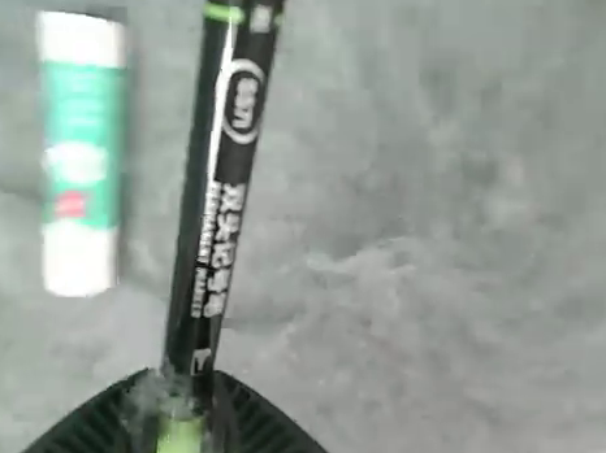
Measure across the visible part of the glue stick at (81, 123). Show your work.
Actual size ≈ 8.7 cm
Edges: (81, 13), (81, 296)
Size in the image = 296 - 13 = 283 px
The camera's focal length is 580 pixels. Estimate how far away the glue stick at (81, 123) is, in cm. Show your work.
Depth = focal length * actual size / size in the image = 580 * 8.7 / 283 = 17.8 cm
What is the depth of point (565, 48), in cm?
18.8
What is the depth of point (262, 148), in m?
0.197
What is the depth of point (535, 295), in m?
0.217
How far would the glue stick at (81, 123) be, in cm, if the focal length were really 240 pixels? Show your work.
Depth = focal length * actual size / size in the image = 240 * 8.7 / 283 = 7.4 cm
